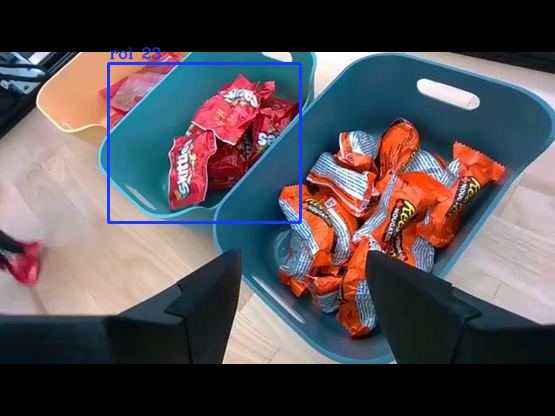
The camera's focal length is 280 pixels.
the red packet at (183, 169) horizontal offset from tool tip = Left by 10.2 centimetres.
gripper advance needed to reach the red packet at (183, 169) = 16.9 centimetres.
